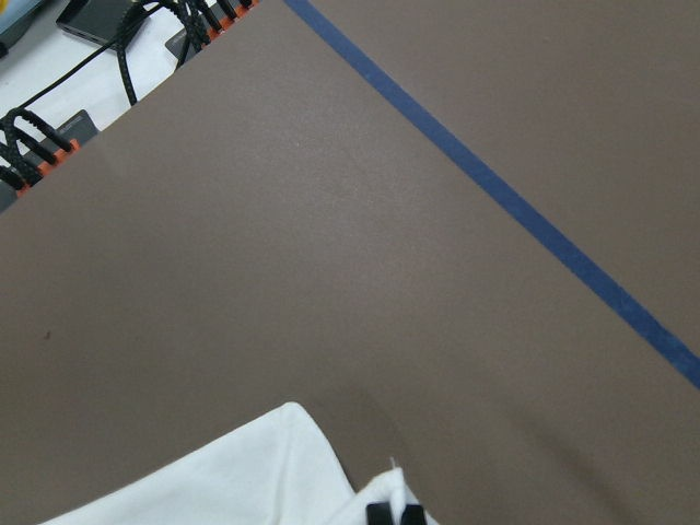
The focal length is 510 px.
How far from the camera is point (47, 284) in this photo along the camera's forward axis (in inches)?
10.49

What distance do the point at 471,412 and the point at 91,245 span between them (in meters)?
0.210

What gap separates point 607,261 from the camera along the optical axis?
226 mm

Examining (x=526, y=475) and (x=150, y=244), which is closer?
(x=526, y=475)

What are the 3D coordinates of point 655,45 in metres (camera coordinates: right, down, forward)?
(0.153, -0.108, 0.253)

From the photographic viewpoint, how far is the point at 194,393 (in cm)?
23.8

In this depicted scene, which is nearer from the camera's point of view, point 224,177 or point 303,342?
point 303,342

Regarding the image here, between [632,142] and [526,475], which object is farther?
[632,142]

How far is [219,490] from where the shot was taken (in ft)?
0.727

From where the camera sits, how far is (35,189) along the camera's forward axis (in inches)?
11.23

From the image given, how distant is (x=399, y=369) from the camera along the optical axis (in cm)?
22.6

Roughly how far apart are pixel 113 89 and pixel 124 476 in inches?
12.36

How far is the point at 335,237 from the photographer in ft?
0.819

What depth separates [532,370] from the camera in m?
0.218

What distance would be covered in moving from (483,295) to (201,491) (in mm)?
153

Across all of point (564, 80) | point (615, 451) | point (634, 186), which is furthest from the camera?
point (564, 80)

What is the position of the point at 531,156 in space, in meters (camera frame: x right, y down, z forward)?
(0.087, -0.051, 0.246)

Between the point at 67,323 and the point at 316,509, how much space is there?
6.16 inches

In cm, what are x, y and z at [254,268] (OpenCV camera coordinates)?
(-4.8, 0.4, 25.1)

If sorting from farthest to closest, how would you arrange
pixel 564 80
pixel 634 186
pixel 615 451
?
pixel 564 80, pixel 634 186, pixel 615 451

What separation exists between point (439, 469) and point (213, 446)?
0.328 ft

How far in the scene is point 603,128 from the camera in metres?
0.245

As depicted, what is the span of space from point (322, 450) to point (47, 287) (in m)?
0.169
